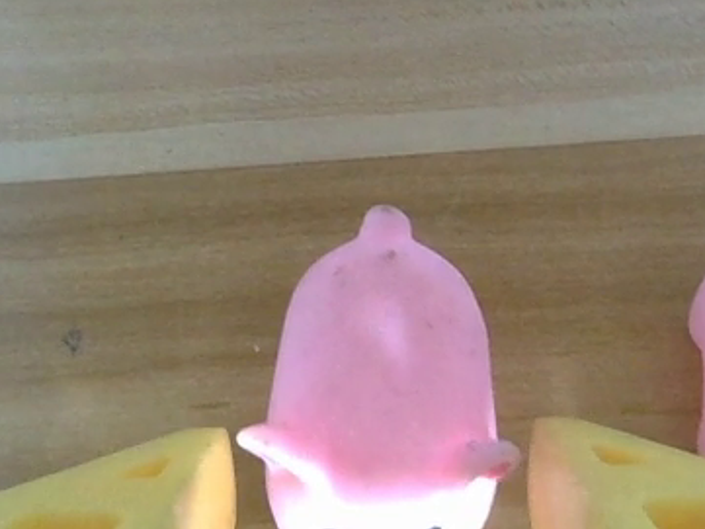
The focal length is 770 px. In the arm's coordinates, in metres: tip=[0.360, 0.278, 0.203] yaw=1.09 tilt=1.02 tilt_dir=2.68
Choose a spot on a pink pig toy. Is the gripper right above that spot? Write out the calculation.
Pink pig toy: at (381, 451)
Spot straight below the gripper: (382, 459)
Offset right in the image ≈ 0.000 m
Offset up in the image ≈ 0.000 m
Image right, in the arm's axes = (cos(yaw), sin(yaw)) = (cos(1.09), sin(1.09)) = (0.462, 0.887)
Image up, in the arm's axes = (-sin(yaw), cos(yaw)) = (-0.887, 0.462)
Move = offset right · image right + offset up · image up = 0.000 · (0.462, 0.887) + 0.000 · (-0.887, 0.462) = (0.000, 0.000) m
New position = tip + move = (0.360, 0.278) + (0.000, 0.000) = (0.360, 0.278) m
Distance to move = √(0.000² + 0.000²) = 0.000 m
Lined up (within 0.02 m)? 0.000 < 0.02, so yes
